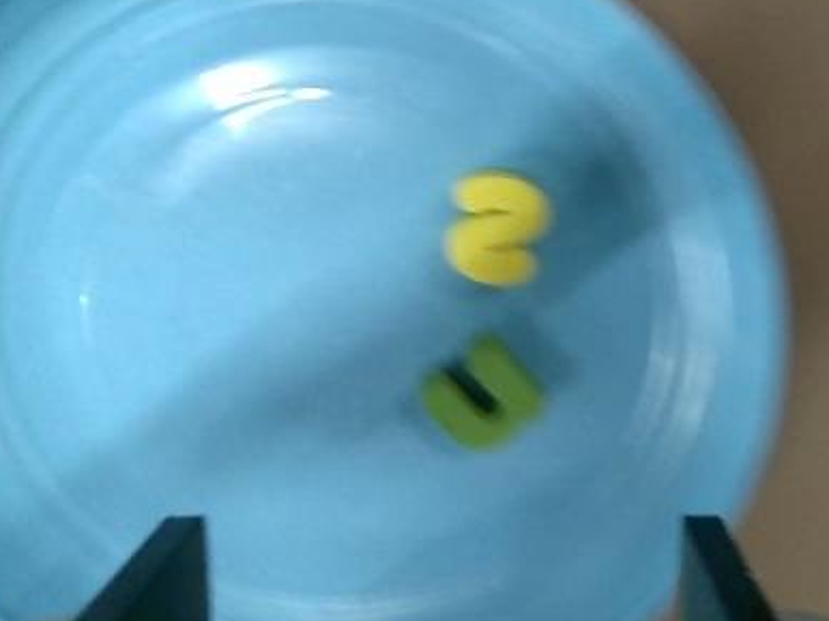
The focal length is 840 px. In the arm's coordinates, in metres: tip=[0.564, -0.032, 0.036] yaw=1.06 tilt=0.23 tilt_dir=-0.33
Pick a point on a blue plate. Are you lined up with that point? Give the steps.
Blue plate: at (144, 282)
Where the gripper would land: (448, 438)
Gap right in the picture ≈ -0.066 m
Gap up in the picture ≈ 0.041 m
Picture right, in the arm's axes = (cos(yaw), sin(yaw)) = (cos(1.06), sin(1.06)) = (0.489, 0.872)
Picture up, in the arm's axes = (-sin(yaw), cos(yaw)) = (-0.872, 0.489)
Move = gap right × picture right + gap up × picture up = -0.066 × (0.489, 0.872) + 0.041 × (-0.872, 0.489) = (-0.068, -0.038) m
Goal = tip + move = (0.564, -0.032) + (-0.068, -0.038) = (0.496, -0.070) m
Length of the move = √((-0.068)² + (-0.038)²) = 0.078 m
Lined up (within 0.02 m)? 0.078 ≥ 0.02, so no
